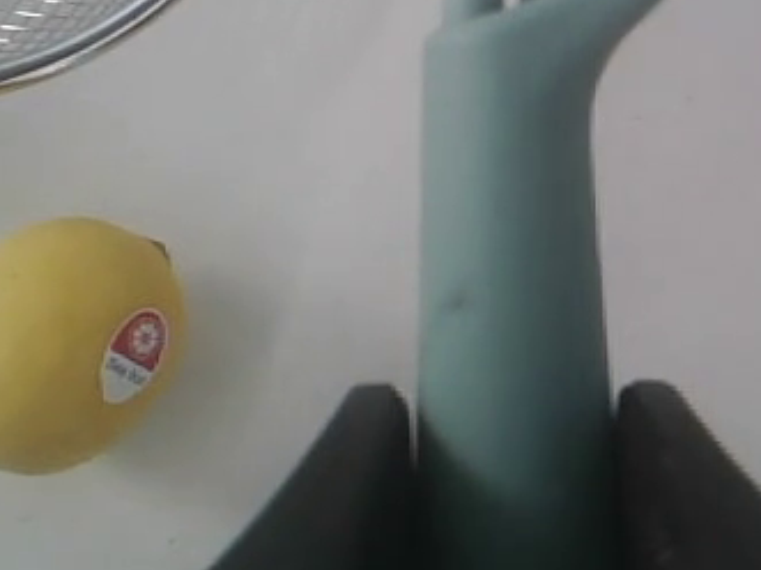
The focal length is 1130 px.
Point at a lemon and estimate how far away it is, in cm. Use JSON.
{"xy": [49, 345], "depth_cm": 26.4}
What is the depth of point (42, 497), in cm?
30.9
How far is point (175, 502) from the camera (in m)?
0.316
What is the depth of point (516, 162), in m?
0.118
